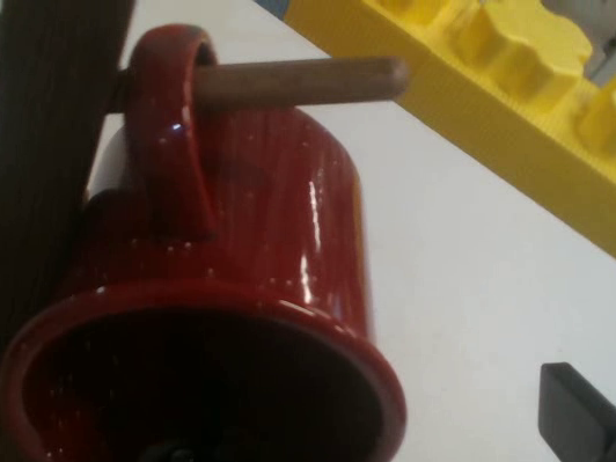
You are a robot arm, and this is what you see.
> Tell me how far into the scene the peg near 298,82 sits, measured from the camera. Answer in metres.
The distance from the camera to the peg near 298,82 is 0.148 m.
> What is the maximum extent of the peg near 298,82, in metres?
The span of the peg near 298,82 along its longest direction is 0.045 m.
